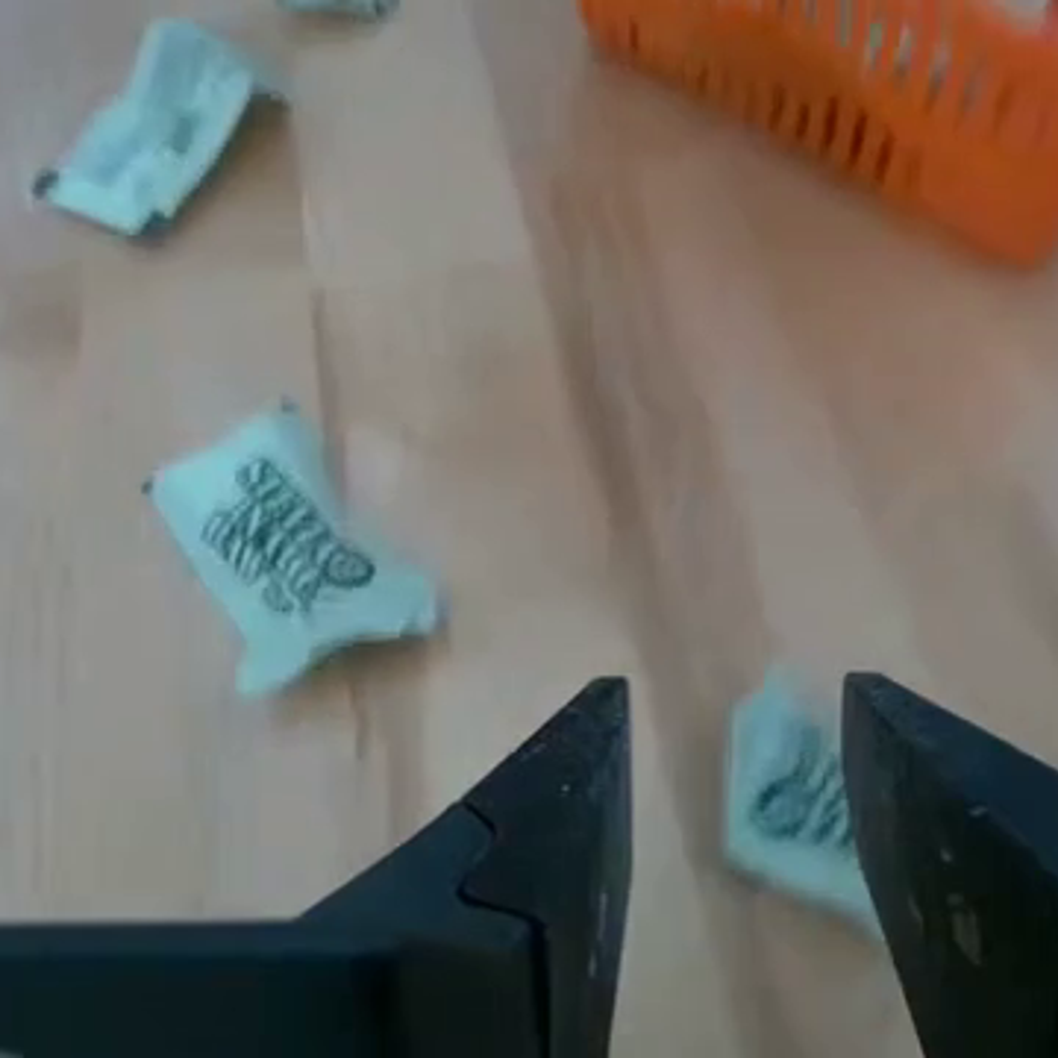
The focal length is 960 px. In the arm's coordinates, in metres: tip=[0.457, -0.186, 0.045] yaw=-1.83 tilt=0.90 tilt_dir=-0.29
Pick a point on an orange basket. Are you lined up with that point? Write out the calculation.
Orange basket: pixel (977, 107)
Where the gripper would land if lowered vertically: (695, 815)
Gap right in the image ≈ 0.051 m
Gap up in the image ≈ 0.114 m
Image right, in the arm's axes = (cos(yaw), sin(yaw)) = (cos(-1.83), sin(-1.83)) = (-0.256, -0.967)
Image up, in the arm's axes = (-sin(yaw), cos(yaw)) = (0.967, -0.256)
Move = gap right × image right + gap up × image up = 0.051 × (-0.256, -0.967) + 0.114 × (0.967, -0.256) = (0.097, -0.079) m
New position = tip + move = (0.457, -0.186) + (0.097, -0.079) = (0.554, -0.265) m
Length of the move = √(0.097² + (-0.079)²) = 0.125 m
Lined up (within 0.02 m)? 0.125 ≥ 0.02, so no
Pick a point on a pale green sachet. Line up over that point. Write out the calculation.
Pale green sachet: pixel (318, 592)
Where the gripper would land if lowered vertically: (695, 815)
Gap right in the image ≈ -0.063 m
Gap up in the image ≈ 0.035 m
Image right, in the arm's axes = (cos(yaw), sin(yaw)) = (cos(-1.83), sin(-1.83)) = (-0.256, -0.967)
Image up, in the arm's axes = (-sin(yaw), cos(yaw)) = (0.967, -0.256)
Move = gap right × image right + gap up × image up = -0.063 × (-0.256, -0.967) + 0.035 × (0.967, -0.256) = (0.050, 0.052) m
New position = tip + move = (0.457, -0.186) + (0.050, 0.052) = (0.507, -0.134) m
Length of the move = √(0.050² + 0.052²) = 0.072 m
Lined up before moving (within 0.02 m)? 0.072 ≥ 0.02, so no
